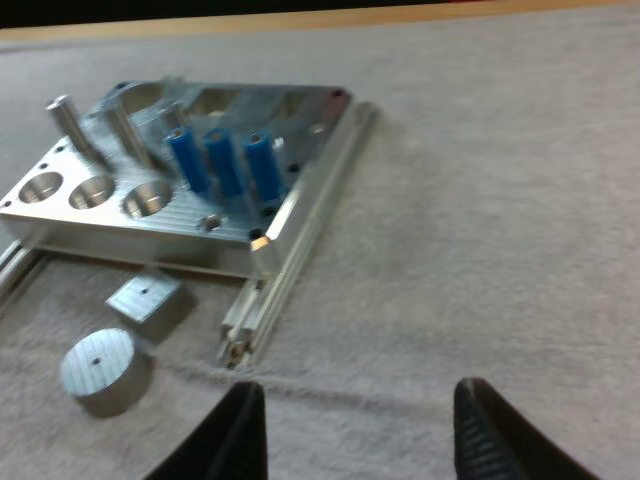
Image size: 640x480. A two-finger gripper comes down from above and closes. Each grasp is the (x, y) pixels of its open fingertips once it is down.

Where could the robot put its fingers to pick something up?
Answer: [[181, 183], [208, 151]]

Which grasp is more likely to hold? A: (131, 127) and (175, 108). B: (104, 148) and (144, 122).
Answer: B

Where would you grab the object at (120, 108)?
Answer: [[106, 147], [151, 127]]

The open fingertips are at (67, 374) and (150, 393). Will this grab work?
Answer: Yes

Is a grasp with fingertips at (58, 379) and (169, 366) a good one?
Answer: Yes

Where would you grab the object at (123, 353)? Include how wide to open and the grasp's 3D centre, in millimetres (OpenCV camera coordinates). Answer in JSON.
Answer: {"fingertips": [[52, 385], [172, 371]], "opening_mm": 86, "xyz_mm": [-145, 87, 412]}

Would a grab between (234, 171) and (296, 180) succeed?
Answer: No

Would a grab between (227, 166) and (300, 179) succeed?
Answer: No

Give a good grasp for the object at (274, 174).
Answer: [[253, 189], [279, 157]]

